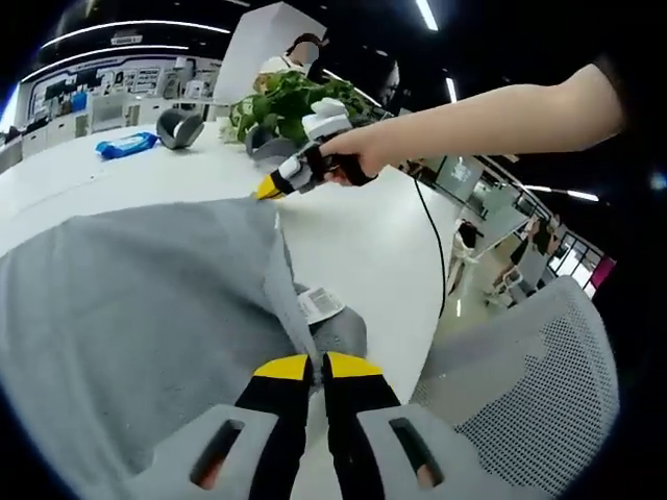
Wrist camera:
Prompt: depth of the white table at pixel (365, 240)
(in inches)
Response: 15.0 in

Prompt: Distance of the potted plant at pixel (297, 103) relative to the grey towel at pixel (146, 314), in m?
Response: 0.560 m

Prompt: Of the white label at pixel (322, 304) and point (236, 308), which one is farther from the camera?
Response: the white label at pixel (322, 304)

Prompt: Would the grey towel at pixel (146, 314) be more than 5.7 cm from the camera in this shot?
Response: yes

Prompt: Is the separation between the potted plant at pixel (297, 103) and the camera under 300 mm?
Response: no

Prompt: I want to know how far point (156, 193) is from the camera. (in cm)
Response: 26.9 cm

